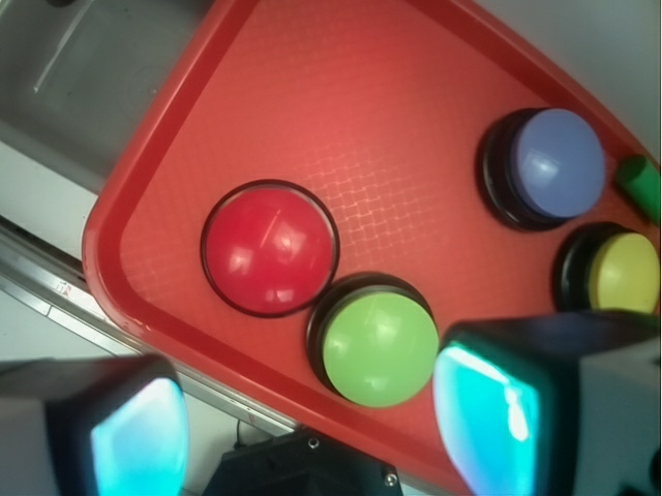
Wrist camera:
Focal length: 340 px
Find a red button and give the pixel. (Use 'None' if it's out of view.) (270, 248)
